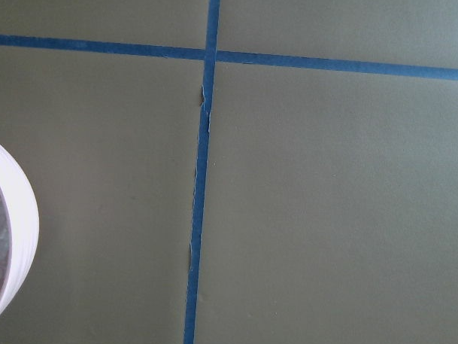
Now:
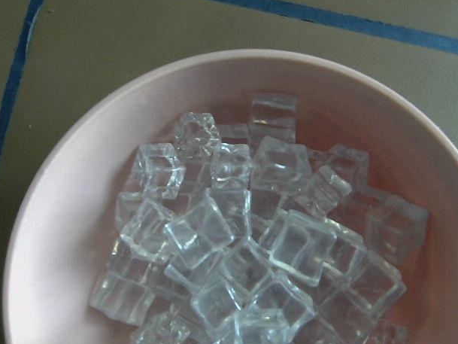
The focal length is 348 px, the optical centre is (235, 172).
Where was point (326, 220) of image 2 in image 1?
out of view
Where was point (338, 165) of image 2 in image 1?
out of view
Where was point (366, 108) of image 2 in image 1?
out of view
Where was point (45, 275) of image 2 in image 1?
out of view
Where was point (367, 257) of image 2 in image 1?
out of view
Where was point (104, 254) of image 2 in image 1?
out of view
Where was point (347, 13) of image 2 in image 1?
[8, 34]
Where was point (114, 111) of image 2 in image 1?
out of view
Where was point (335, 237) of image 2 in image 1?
out of view
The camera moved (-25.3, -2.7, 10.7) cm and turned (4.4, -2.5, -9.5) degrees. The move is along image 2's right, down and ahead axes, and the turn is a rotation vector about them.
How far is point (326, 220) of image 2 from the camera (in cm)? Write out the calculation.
Same point in image 1: out of view, so can't triangulate
Depth by eye ≈ 17.7 cm
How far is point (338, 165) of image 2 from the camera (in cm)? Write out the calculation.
Same point in image 1: out of view, so can't triangulate
Depth by eye ≈ 18.2 cm
